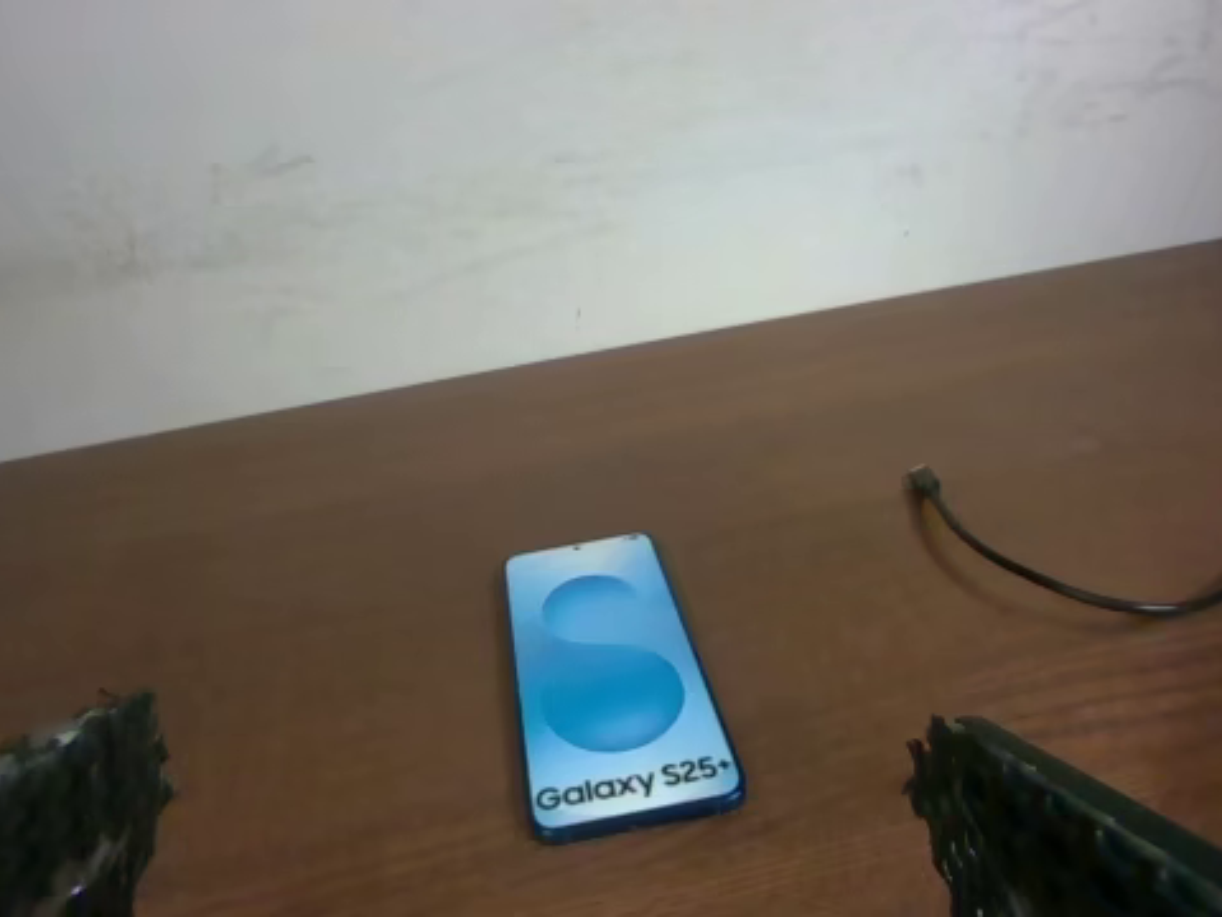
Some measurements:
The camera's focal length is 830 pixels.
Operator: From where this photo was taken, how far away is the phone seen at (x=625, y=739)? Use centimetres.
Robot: 30.3
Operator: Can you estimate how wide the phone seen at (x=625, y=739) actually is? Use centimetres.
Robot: 7.2
